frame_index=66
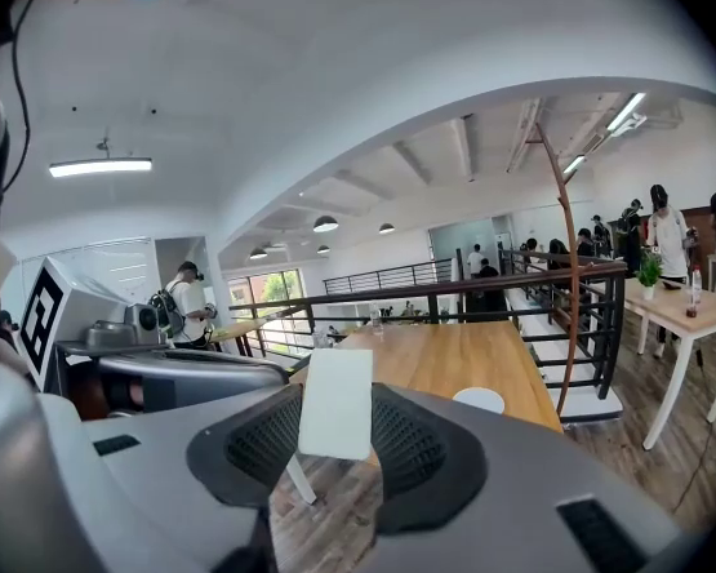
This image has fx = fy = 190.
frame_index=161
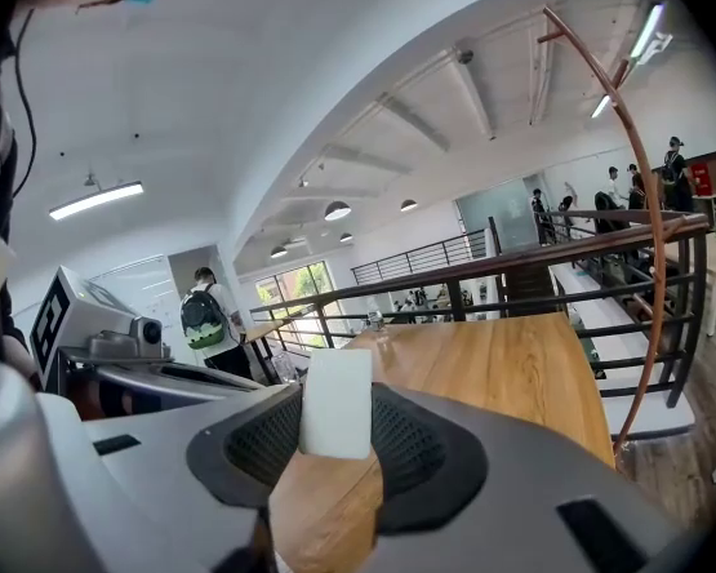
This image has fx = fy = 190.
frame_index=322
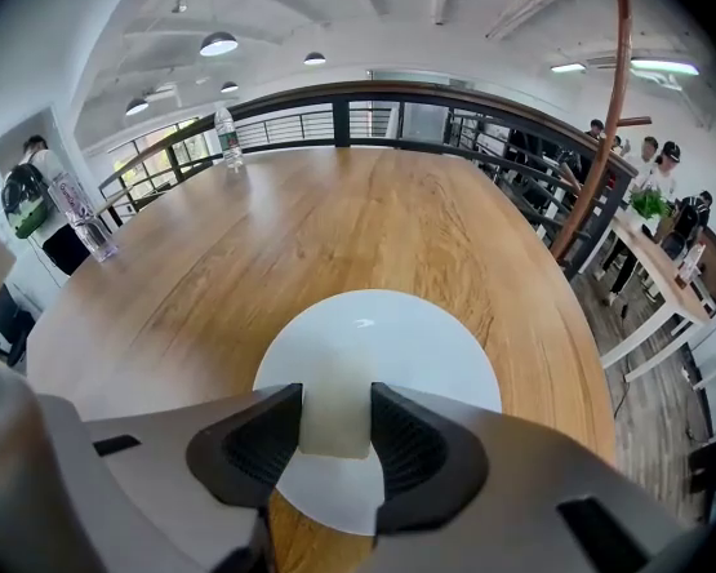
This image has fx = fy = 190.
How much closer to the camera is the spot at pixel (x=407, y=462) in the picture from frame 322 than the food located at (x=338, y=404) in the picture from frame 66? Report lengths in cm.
3.5 centimetres
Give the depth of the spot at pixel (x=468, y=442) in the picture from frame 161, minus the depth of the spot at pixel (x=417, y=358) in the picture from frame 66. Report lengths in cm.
-78.7 centimetres
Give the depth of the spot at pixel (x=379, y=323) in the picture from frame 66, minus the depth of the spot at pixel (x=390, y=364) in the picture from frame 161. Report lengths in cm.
45.2 centimetres
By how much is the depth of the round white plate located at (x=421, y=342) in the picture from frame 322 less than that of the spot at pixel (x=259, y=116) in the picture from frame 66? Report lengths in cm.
169.9 centimetres
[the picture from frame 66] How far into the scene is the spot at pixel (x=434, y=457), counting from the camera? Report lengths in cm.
6.3 centimetres
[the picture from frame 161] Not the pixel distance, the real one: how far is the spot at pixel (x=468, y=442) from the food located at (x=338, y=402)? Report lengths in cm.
6.5 centimetres
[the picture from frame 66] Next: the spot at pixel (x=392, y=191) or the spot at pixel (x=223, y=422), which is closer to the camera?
The spot at pixel (x=223, y=422)
